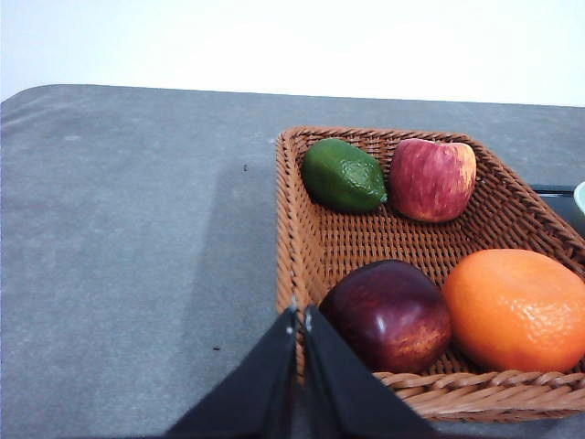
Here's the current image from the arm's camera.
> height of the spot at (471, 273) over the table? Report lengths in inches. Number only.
2.6
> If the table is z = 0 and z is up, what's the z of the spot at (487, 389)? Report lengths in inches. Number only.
2.6
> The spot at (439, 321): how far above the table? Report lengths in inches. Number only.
2.4
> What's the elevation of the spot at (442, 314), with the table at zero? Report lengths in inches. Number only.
2.4
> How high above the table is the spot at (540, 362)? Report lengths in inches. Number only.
1.9
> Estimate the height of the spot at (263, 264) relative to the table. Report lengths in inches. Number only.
0.0
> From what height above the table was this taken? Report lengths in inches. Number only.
8.3
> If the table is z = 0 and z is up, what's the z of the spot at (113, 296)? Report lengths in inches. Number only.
0.0
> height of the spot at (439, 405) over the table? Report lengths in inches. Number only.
2.5
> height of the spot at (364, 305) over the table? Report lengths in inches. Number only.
2.7
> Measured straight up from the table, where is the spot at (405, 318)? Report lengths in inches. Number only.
2.6
